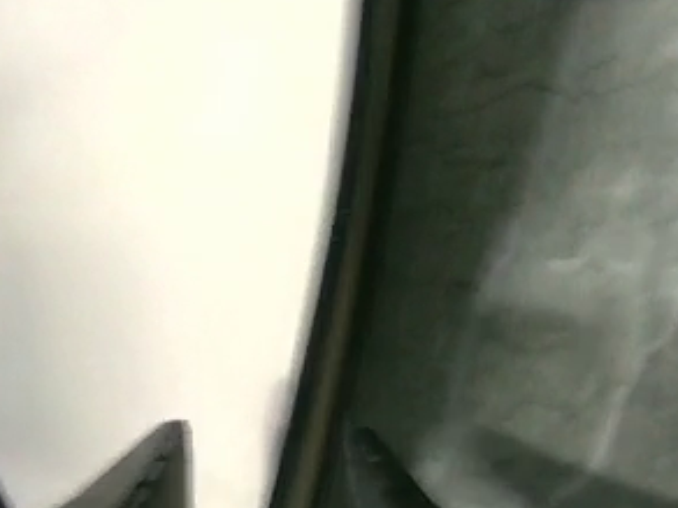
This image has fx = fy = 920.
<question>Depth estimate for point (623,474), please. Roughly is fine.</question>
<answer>13 cm.</answer>
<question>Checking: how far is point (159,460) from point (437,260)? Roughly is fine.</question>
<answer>6 cm.</answer>
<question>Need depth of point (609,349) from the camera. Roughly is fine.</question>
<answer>13 cm.</answer>
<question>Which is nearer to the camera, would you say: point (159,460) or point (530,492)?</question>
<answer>Point (159,460).</answer>
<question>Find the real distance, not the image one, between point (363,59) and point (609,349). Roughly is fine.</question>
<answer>5 cm.</answer>
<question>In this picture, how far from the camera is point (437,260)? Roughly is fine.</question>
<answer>16 cm.</answer>
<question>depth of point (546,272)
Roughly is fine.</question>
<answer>14 cm.</answer>
